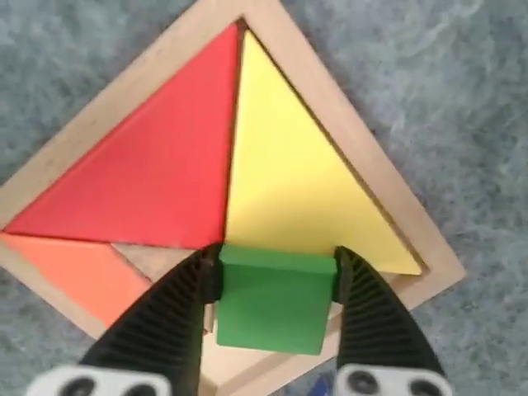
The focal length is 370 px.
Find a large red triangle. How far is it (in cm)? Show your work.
Position in the image: (149, 186)
Opposite edges: (118, 125), (220, 239)
Span in the image = √((220 − 118)² + (239 − 125)²) = 153 px
Actual span ≈ 4.5 cm
Depth = focal length × actual span / span in the image = 370 × 4.5 / 153 = 10.9 cm
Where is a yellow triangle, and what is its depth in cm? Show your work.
Position in the image: (298, 200)
Opposite edges: (226, 230), (335, 151)
Span in the image = √((335 − 226)² + (230 − 151)²) = 135 px
Actual span ≈ 4.2 cm
Depth = focal length × actual span / span in the image = 370 × 4.2 / 135 = 11.5 cm
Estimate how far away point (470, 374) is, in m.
0.16
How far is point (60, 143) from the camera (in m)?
0.11
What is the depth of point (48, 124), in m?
0.12
